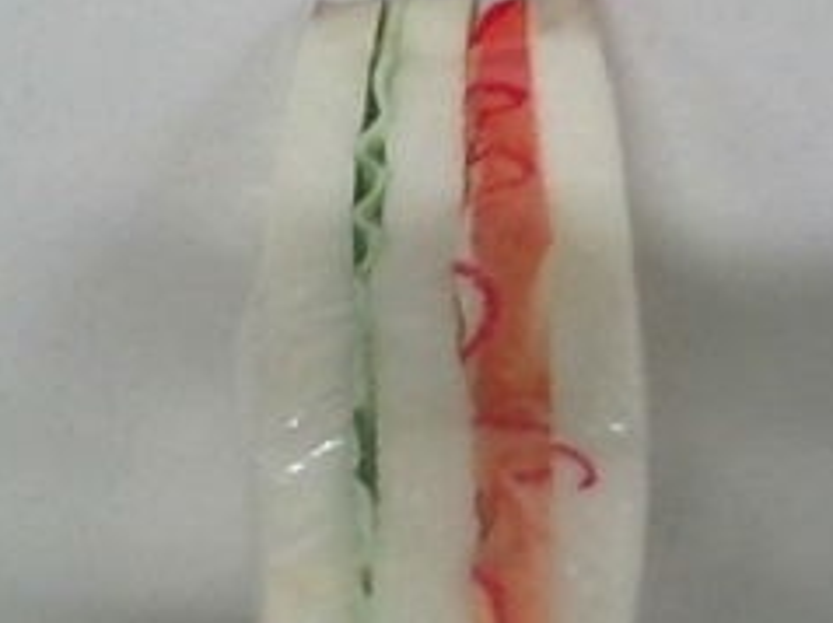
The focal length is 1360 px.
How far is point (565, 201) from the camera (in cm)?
17.2
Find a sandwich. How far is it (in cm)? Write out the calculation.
Pixel: (446, 509)
Endpoints: (253, 562), (645, 553)
Span in pixels = √((645 − 253)² + (562 − 553)²) = 392 px
Physical span ≈ 4.7 cm
Depth = focal length × physical span / span in pixels = 1360 × 4.7 / 392 = 16.3 cm
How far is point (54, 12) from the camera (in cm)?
21.3
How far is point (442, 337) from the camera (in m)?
0.163
